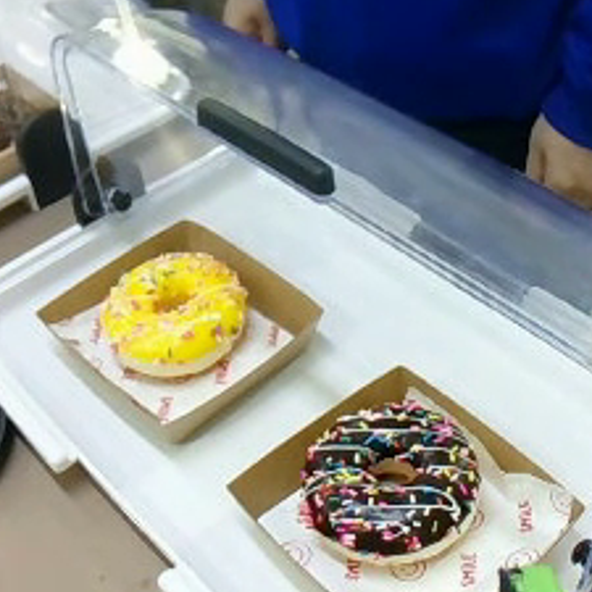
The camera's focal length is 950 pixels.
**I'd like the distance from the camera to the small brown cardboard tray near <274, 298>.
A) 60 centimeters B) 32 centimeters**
A

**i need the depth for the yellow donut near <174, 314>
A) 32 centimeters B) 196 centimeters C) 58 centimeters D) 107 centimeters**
C

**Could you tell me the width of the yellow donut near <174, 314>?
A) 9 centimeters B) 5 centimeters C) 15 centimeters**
A

